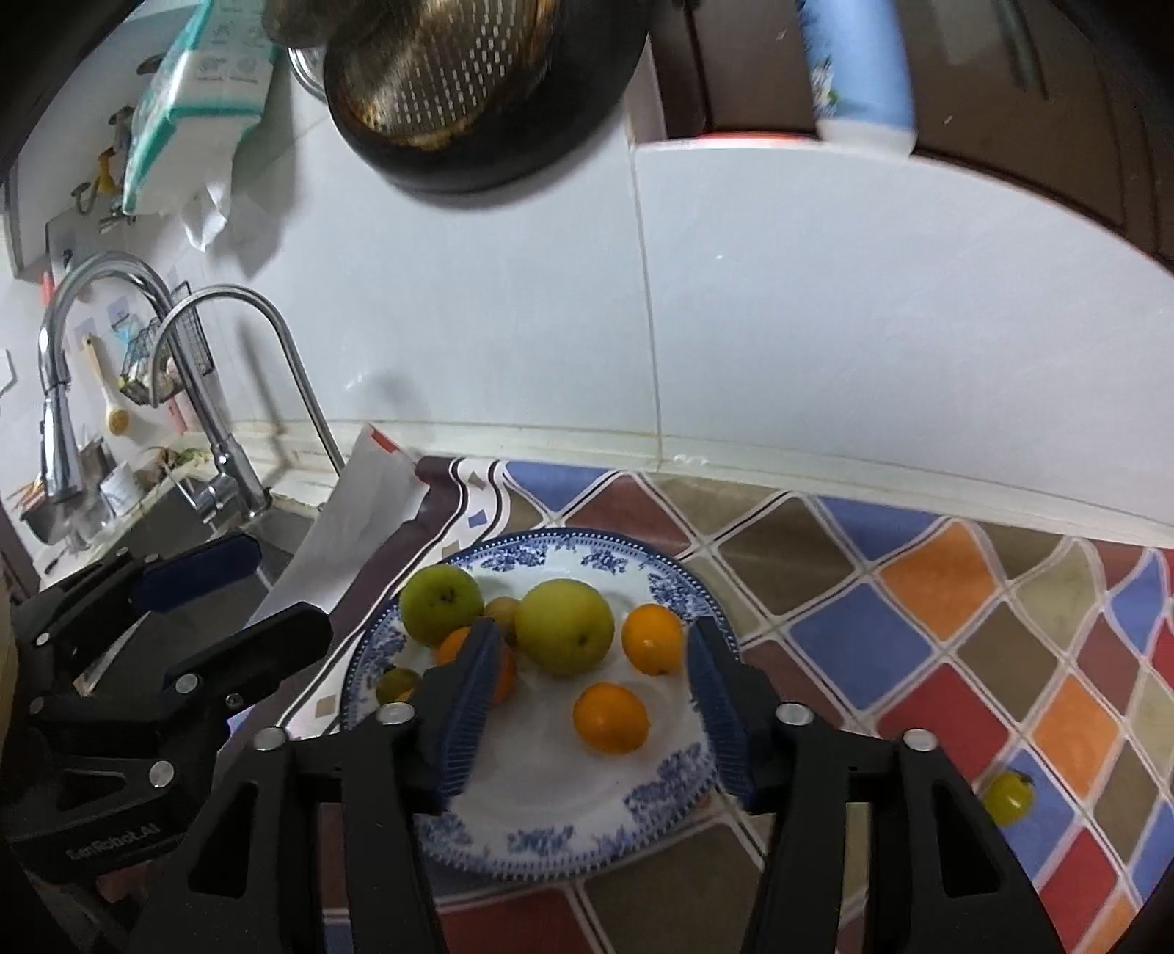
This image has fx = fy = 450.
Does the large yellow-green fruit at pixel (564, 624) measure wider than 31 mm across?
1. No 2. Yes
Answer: 2.
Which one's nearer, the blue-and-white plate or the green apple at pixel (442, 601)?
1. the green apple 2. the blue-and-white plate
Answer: 2.
